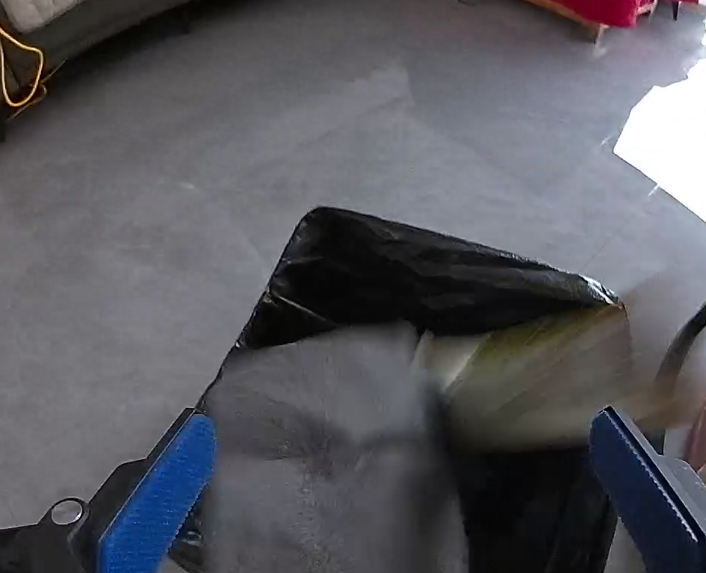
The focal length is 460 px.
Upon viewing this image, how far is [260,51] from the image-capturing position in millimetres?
1091

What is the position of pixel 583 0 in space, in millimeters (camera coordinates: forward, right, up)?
(1041, 645, 853)

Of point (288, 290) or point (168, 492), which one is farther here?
point (288, 290)

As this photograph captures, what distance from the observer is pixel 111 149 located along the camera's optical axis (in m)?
0.891

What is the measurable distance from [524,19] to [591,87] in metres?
0.429

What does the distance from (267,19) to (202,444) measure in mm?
1412

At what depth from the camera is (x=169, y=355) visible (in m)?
0.602

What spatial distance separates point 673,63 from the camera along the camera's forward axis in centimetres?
113.4

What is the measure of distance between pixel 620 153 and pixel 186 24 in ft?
4.297

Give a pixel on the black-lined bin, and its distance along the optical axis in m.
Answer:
(373, 260), 0.417 m

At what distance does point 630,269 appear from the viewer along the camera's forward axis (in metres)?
0.654

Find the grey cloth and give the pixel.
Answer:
(336,477)

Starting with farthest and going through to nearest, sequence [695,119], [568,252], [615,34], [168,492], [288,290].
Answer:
[615,34] → [695,119] → [568,252] → [288,290] → [168,492]

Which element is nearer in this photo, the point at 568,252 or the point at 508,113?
the point at 568,252

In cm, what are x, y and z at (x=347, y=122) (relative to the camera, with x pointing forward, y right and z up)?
(88.7, -1.7, 32.7)

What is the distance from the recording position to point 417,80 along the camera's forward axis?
97.8 centimetres

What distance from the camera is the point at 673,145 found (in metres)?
0.860

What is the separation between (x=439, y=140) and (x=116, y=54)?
1.067 meters

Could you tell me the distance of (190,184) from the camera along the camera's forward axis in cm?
80.4
